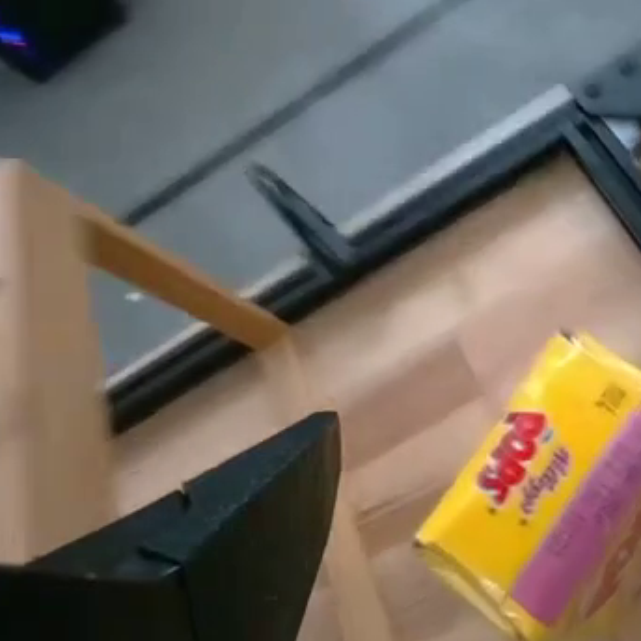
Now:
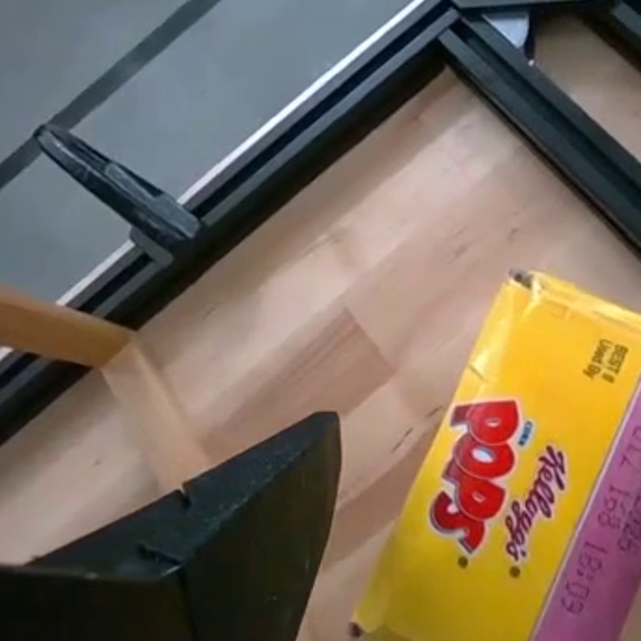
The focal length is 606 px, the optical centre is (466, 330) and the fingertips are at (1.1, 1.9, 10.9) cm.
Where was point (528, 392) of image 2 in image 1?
[554, 410]
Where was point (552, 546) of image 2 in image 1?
[550, 511]
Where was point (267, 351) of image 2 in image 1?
[388, 359]
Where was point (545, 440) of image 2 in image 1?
[559, 443]
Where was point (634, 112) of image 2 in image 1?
out of view
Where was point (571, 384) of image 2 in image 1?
[584, 410]
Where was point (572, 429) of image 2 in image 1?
[578, 438]
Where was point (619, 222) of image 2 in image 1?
out of view
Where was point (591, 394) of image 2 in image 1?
[596, 418]
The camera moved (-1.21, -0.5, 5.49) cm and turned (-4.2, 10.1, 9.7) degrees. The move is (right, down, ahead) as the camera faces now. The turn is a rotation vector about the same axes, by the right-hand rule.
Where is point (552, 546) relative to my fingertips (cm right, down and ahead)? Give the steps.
Match in image 1: (550, 511)
Lens distortion: small
With the camera's turn undone = (550, 511) rotated by (4.2, -10.1, -9.7) degrees = (467, 454)
Parallax in y = 454 − 546 = -92 px
Pixels from centre = 454 − 330 = 124 px
Depth = (focal length × move down − pixels from centre × move ahead) ÷ parallax = (606 × (-0.5) − 124 × 5.49) ÷ (-92) = (-303 − 680.76) ÷ (-92) = -983.76 ÷ (-92) = 10.7 cm
Right of the camera = (x − centre x) × depth ÷ focal length = (552 − 466) × 10.7 ÷ 606 = 1.5 cm
Down from the camera = (y − centre y) × depth ÷ focal length = (546 − 330) × 10.7 ÷ 606 = 3.8 cm
From the fingertips = (right, down, depth) − fingertips = (1.5, 3.8, 10.7) − (1.1, 1.9, 10.9) = (0.4, 1.9, -0.2) cm
Would the fingertips close on that exact spot? maybe
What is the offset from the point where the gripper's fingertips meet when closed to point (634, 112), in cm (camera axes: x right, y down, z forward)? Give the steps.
Match in image 1: out of view, so can't triangulate
Depth ≈ 24.2 cm
Right of the camera = (x − centre x) × depth ÷ focal length = (634 − 466) × 24.2 ÷ 606 = 6.7 cm
Down from the camera = (y − centre y) × depth ÷ focal length = (112 − 330) × 24.2 ÷ 606 = -8.7 cm
From the fingertips = (right, down, depth) − fingertips = (6.7, -8.7, 24.2) − (1.1, 1.9, 10.9) = (5.6, -10.6, 13.3) cm
Would the fingertips close on that exact spot? no
